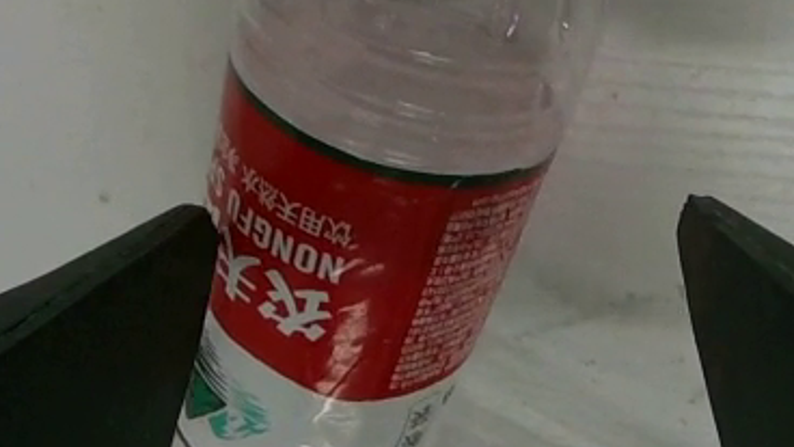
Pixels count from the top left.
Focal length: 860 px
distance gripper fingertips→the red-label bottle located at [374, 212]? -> about 0.017 metres
